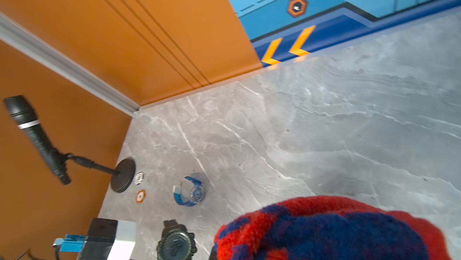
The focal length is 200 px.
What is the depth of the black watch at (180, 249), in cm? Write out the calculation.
Actual span ≈ 5.3 cm
Opposite edges: (158, 243), (194, 253)
Apparent span = sqrt((194 - 158)^2 + (253 - 243)^2) = 37 px
Depth = focal length * actual span / apparent span = 200 * 5.3 / 37 = 28.6 cm
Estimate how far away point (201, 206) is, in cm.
49.9
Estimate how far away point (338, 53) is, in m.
0.476
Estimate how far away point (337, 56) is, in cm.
47.5
